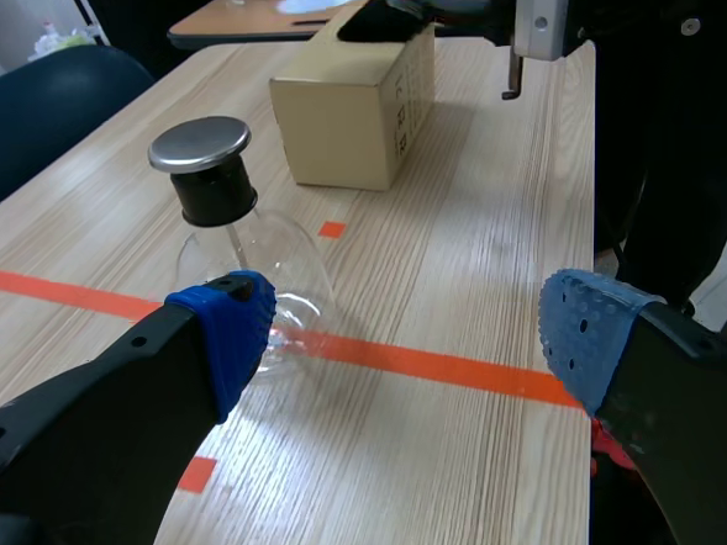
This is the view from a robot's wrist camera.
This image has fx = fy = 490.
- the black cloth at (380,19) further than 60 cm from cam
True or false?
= false
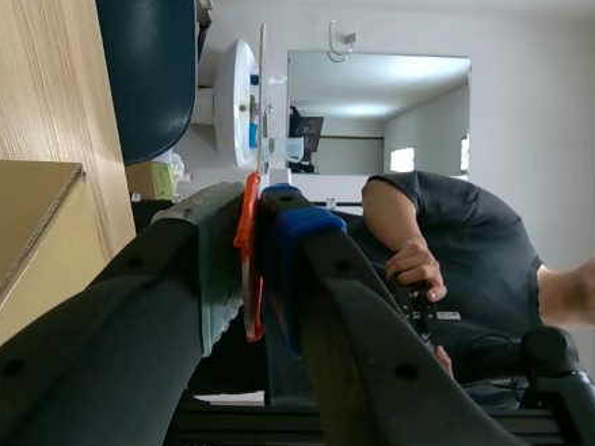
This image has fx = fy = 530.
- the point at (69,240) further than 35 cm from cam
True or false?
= false
